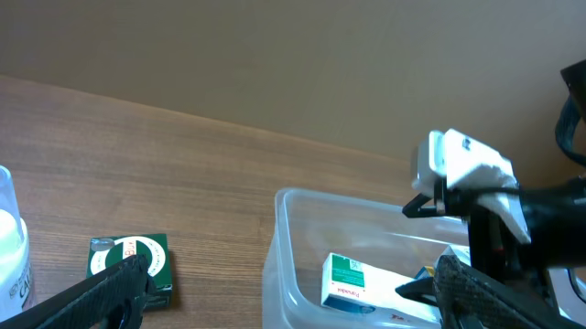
Tell me the along-axis distance from the gripper's tips to the container at pixel x=359, y=228. 7.3 inches
Would the gripper have to move left or right to meet the white bottle? left
Gripper needs to face the green-and-white Panadol box at pixel x=359, y=286. What's the shift across and up/down? right 2.6 inches, down 6.5 inches
Tell me whether the jaws would still fall short of the green box at pixel x=147, y=245 once pushed 3 inches along their axis. yes
How much higher or lower than the tool line is the white bottle, as seen by the wrist camera? down 2.2 inches
How far is the green-and-white Panadol box at pixel x=359, y=286 from where the picture was taken? 11.6 inches
how much to nudge the hand left or right for the green box at pixel x=147, y=245 left 5.1 inches
